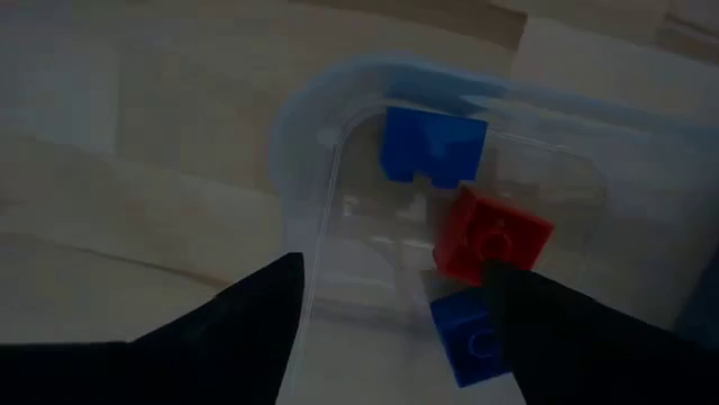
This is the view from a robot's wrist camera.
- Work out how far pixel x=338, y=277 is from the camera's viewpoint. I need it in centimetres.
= 16.9
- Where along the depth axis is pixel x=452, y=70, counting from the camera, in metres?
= 0.144
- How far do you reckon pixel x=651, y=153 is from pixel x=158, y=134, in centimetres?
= 20.7
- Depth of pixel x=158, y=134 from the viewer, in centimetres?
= 15.3
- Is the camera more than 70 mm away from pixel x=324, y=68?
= yep
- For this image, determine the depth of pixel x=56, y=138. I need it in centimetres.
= 15.4
